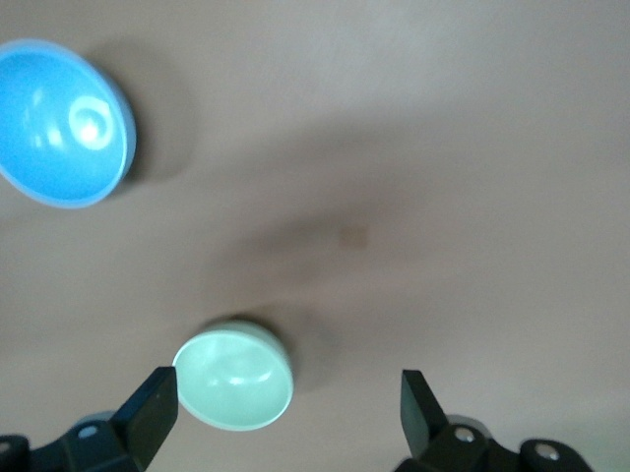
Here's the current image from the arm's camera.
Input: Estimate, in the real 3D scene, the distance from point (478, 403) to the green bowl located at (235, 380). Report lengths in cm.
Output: 29.8 centimeters
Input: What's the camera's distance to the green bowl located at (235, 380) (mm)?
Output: 450 millimeters
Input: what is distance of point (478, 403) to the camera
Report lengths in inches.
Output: 18.3 inches
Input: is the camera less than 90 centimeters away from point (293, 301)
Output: yes
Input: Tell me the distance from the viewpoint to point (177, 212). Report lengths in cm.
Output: 40.3 centimeters
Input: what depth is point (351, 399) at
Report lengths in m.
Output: 0.477 meters
